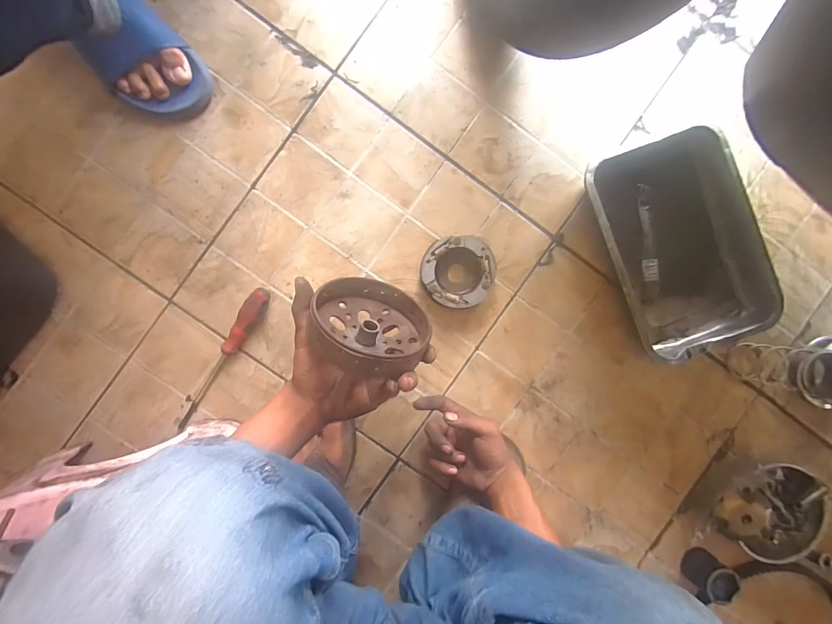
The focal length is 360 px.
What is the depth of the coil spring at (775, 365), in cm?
51.9
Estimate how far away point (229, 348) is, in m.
0.497
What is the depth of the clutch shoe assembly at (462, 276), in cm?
52.7
